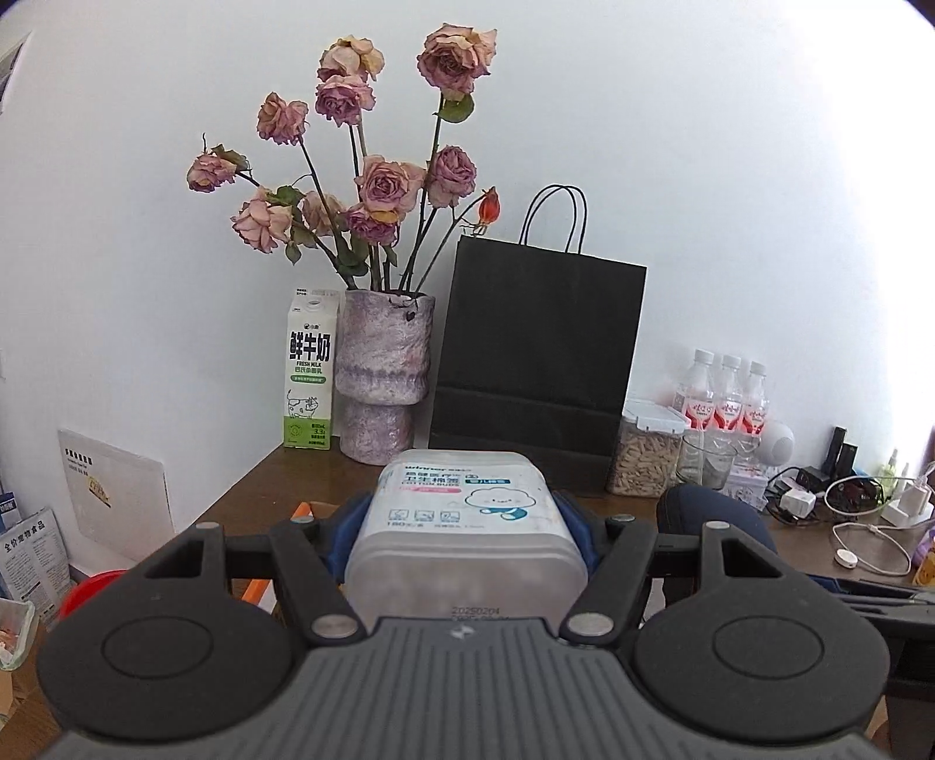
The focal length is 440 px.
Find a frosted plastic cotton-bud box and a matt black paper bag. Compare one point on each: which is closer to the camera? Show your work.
Frosted plastic cotton-bud box: pixel (462, 534), depth: about 10.0 cm
Matt black paper bag: pixel (540, 328), depth: about 57.4 cm
Compare the depths: 10.0 < 57.4
Closer to the camera: frosted plastic cotton-bud box
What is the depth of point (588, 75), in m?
0.572
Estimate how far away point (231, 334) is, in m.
0.707
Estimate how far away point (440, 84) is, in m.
0.351
